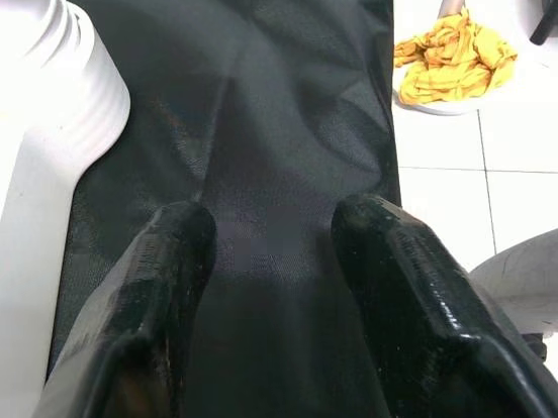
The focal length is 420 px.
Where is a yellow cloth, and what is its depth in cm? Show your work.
Pixel: (460, 59)
Endpoints: (400, 87), (499, 37)
Span in pixels = √((499 − 400)² + (87 − 37)²) = 111 px
Actual span ≈ 23.2 cm
Depth = focal length × actual span / span in pixels = 420 × 23.2 / 111 = 87.8 cm
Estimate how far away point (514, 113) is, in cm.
88.6
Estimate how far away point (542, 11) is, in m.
0.96
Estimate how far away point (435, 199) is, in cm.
84.6
